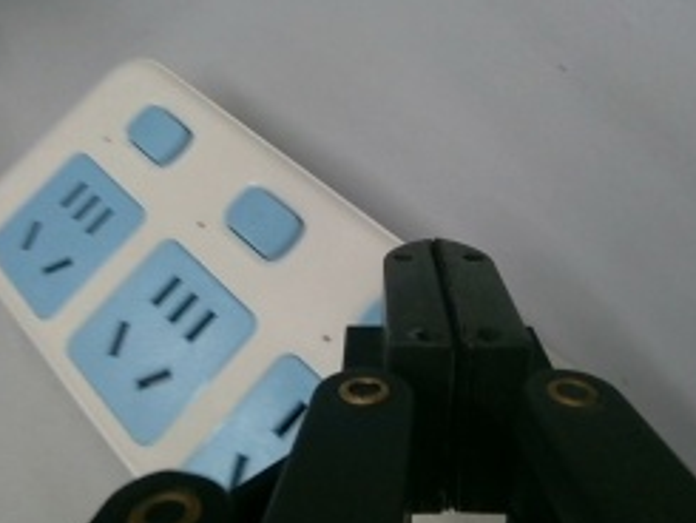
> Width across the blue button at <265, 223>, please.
0.011 meters
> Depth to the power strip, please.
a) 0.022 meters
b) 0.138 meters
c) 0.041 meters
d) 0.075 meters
b
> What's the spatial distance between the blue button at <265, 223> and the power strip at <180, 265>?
0.022 meters
